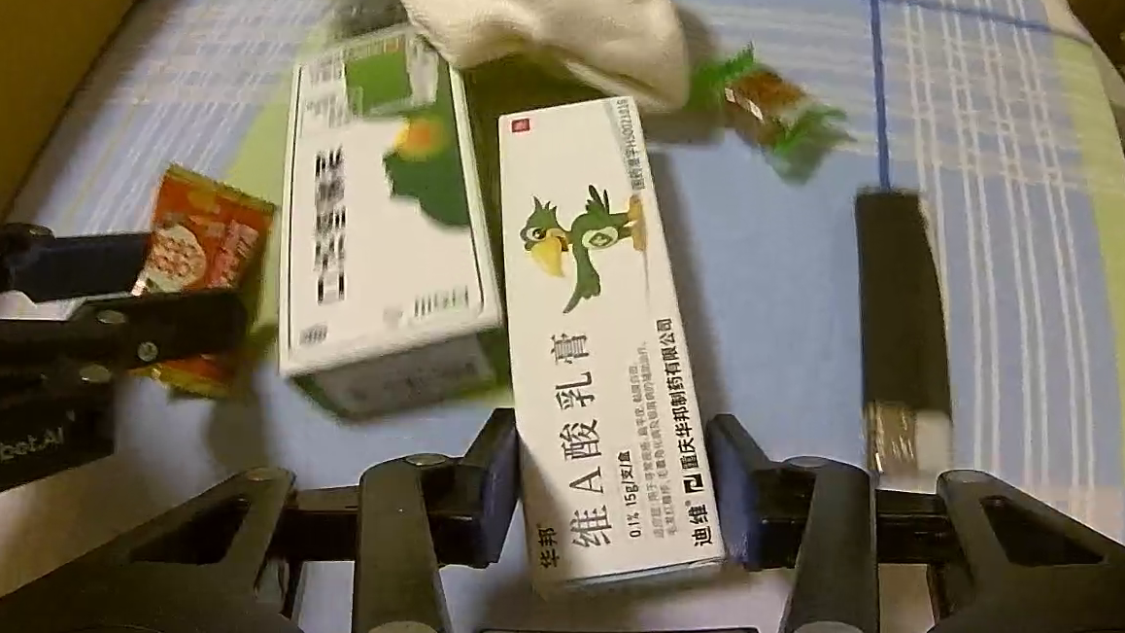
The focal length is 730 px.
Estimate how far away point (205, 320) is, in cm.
17.2
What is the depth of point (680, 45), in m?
0.199
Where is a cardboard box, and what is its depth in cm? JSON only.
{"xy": [613, 458], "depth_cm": 13.0}
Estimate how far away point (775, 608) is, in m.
0.152
